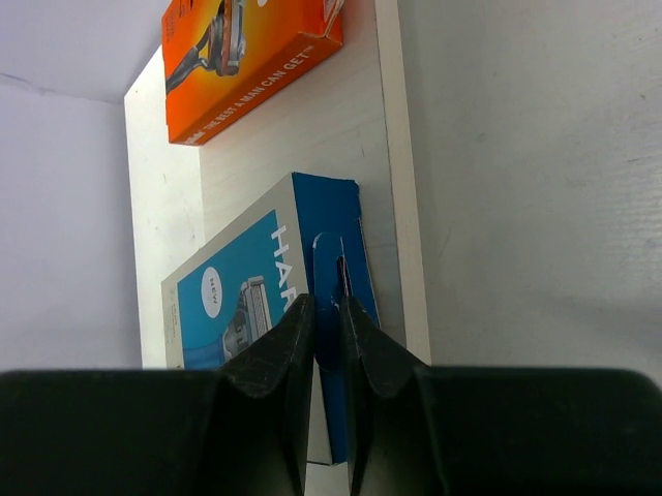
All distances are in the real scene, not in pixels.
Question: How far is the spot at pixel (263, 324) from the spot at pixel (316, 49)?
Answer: 12.7 cm

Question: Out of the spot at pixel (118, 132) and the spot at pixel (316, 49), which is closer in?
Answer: The spot at pixel (316, 49)

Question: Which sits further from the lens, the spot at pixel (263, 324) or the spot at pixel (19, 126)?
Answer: The spot at pixel (19, 126)

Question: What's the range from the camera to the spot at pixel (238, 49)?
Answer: 21.1 cm

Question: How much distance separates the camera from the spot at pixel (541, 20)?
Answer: 18.0 cm

